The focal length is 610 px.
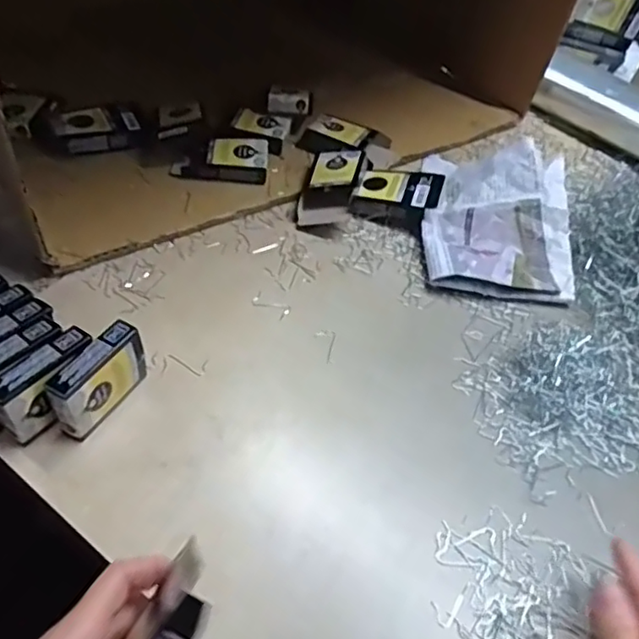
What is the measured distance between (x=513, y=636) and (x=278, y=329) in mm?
286

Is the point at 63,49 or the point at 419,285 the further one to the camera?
the point at 63,49

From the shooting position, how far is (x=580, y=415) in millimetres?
485

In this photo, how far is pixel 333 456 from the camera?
45.3 centimetres

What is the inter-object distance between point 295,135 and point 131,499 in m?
0.459

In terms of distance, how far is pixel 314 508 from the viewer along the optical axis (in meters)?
0.420

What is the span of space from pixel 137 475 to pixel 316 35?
0.680m

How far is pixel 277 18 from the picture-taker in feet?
2.635

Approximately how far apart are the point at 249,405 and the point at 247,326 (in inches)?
3.17

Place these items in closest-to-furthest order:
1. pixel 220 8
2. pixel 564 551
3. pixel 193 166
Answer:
pixel 564 551
pixel 193 166
pixel 220 8

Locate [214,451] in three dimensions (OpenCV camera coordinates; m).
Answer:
(-0.077, 0.097, 0.442)

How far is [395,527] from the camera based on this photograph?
417 millimetres

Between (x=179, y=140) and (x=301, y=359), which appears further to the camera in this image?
(x=179, y=140)

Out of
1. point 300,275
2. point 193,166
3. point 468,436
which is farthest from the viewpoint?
point 193,166

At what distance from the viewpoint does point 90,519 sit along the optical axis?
391mm

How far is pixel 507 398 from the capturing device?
494 mm

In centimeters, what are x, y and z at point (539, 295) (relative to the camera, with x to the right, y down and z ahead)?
(20.6, -2.3, 56.6)

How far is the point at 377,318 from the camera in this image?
54.2 centimetres

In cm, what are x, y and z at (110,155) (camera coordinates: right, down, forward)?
(-22.0, -17.2, 63.7)

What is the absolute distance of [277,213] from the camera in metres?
0.625

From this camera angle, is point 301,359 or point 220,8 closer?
point 301,359

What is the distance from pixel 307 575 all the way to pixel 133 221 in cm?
38.4

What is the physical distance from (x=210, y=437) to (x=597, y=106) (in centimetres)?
63.7
